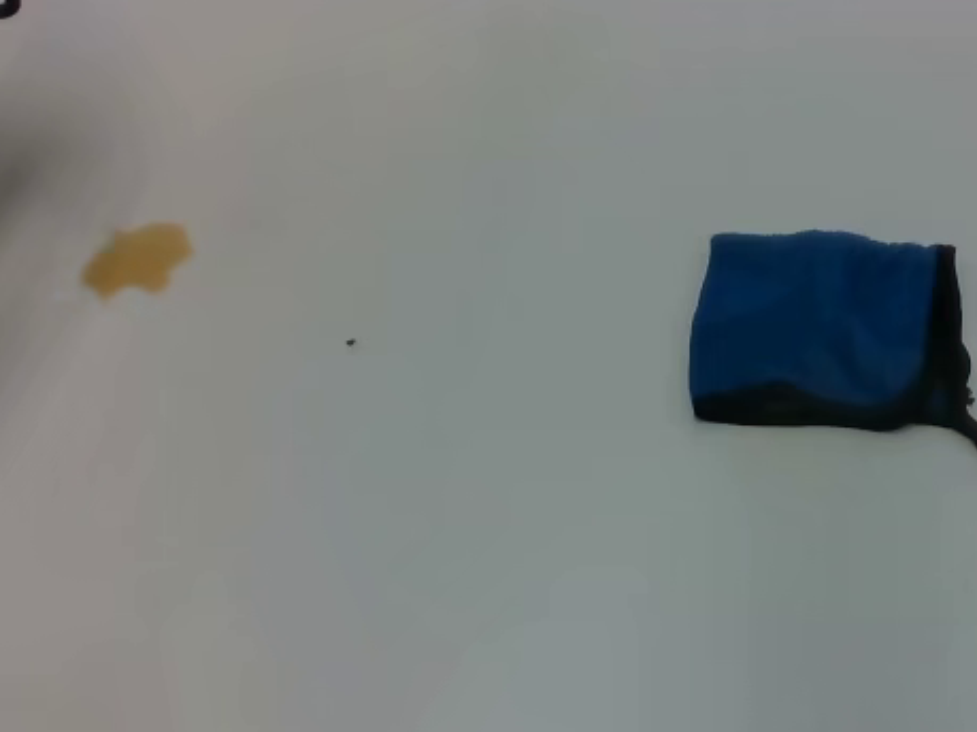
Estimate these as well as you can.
<question>Check the length of the stain seen at (141, 256). Give it in millimetres. Tell me briefly.</question>
<answer>The longest side of the stain seen at (141, 256) is approximately 48 millimetres.</answer>
<question>What's the depth of the stain seen at (141, 256) in this frame? Give it in millimetres. Tell me briefly.</question>
<answer>The depth of the stain seen at (141, 256) is 621 millimetres.</answer>
